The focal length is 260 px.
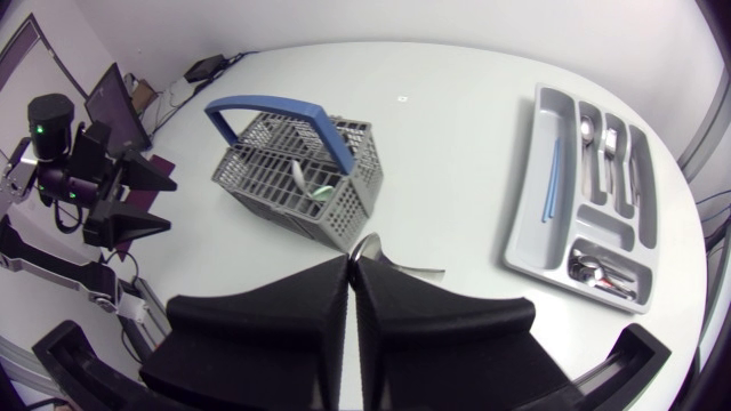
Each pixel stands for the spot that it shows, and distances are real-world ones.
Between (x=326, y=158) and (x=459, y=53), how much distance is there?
50.8cm

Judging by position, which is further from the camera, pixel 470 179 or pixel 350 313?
pixel 470 179

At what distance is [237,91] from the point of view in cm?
75.9

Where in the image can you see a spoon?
(368, 248)

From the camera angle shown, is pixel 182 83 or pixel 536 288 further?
pixel 182 83

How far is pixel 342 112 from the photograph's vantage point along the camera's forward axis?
0.54m

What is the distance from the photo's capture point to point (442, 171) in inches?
15.79

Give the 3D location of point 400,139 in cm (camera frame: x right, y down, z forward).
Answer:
(8.2, -9.5, 45.9)

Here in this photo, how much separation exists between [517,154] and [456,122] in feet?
0.43

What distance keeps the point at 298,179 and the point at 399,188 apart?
182mm

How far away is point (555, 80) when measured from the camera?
44.0cm

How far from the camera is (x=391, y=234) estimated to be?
0.37m

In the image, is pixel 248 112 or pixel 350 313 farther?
pixel 248 112

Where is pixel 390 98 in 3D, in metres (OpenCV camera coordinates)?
(0.075, -0.200, 0.527)

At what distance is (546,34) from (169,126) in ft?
4.25

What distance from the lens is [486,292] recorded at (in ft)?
0.95

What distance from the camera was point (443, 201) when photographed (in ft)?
1.23

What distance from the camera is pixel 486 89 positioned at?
18.65 inches
